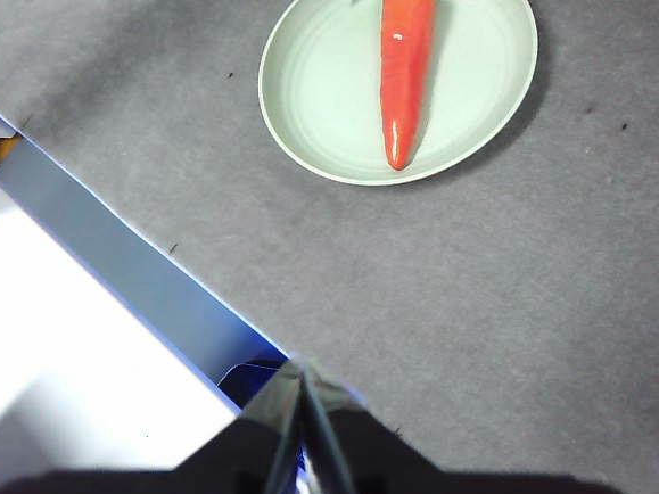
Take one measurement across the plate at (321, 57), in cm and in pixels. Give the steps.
Real size ≈ 19.3 cm
Edges: (258, 92), (525, 92)
Size in the image = 525 - 258 = 267 px
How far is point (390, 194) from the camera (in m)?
0.372
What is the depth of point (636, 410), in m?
0.290
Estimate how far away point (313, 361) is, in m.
0.353
